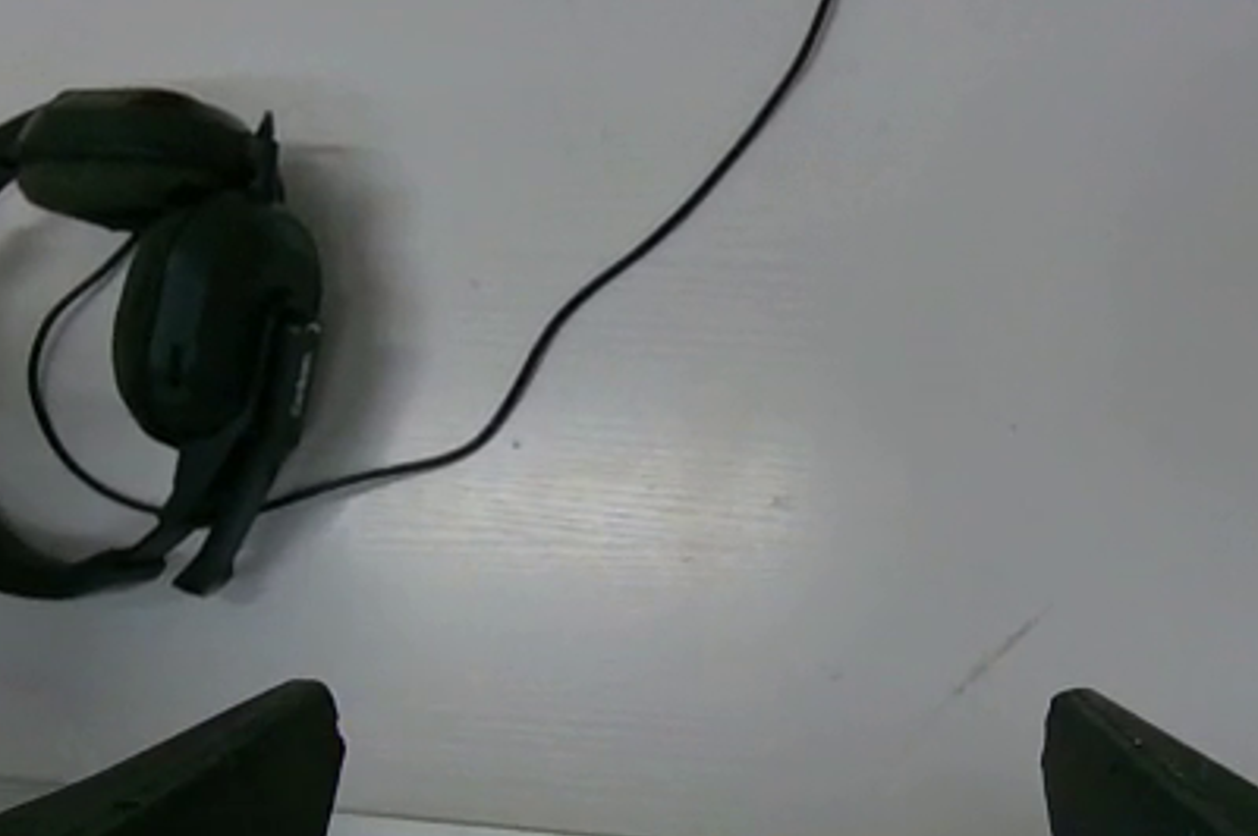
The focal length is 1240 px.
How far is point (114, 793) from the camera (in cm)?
10.4
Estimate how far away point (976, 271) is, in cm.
41.4
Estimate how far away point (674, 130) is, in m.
0.44
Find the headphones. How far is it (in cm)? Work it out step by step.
Position in the image: (218, 312)
Edges: (84, 92), (84, 592)
Span in pixels = 592 - 92 = 500 px
Actual span ~ 17.8 cm
Distance = focal length * actual span / span in pixels = 1240 * 17.8 / 500 = 44.1 cm
